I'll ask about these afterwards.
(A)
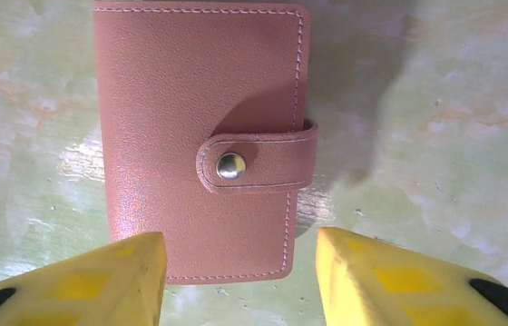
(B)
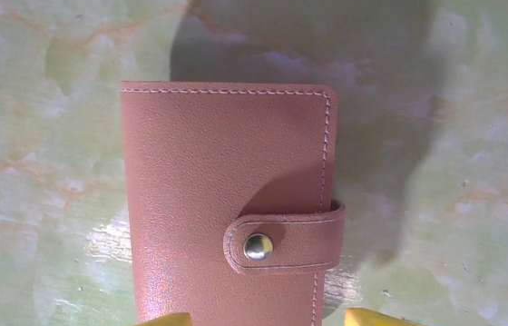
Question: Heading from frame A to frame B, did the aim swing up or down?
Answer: up

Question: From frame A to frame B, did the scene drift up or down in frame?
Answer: down

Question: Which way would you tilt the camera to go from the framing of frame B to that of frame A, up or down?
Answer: down

